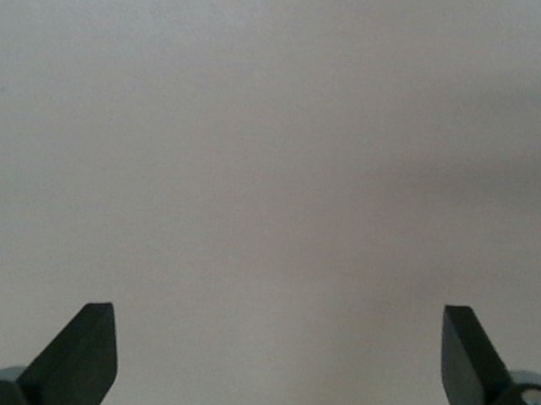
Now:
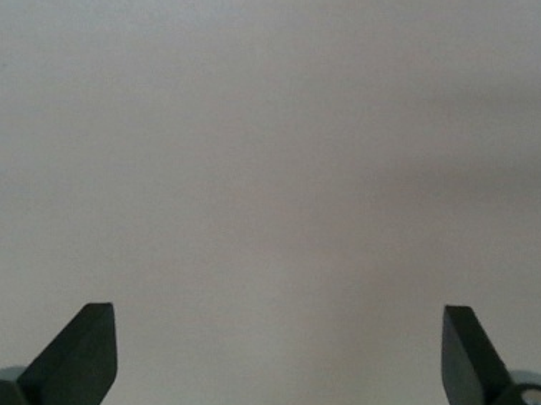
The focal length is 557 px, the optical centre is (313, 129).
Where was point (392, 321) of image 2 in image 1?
[391, 343]
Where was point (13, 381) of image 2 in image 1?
on the gripper
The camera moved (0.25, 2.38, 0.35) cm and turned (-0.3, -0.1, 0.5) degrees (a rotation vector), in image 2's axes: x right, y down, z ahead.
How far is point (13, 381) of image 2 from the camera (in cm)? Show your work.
Match in image 1: it moves with the camera, so can't triangulate
Depth ≈ 11.2 cm
